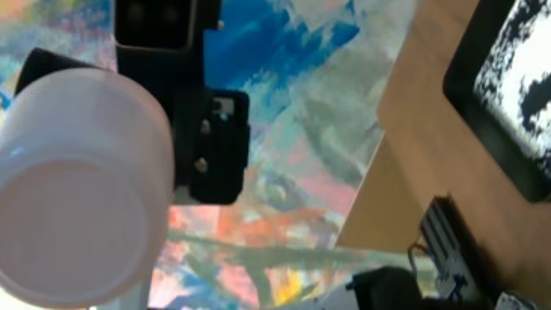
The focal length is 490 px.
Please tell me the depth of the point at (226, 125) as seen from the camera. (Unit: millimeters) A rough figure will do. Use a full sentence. The point at (226, 125) has a depth from the camera of 285 millimeters.
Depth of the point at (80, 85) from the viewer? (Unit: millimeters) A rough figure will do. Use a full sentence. The distance from the camera to the point at (80, 85) is 171 millimeters.
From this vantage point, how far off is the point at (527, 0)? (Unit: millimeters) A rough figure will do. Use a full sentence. In camera coordinates, the point at (527, 0) has a depth of 598 millimeters.
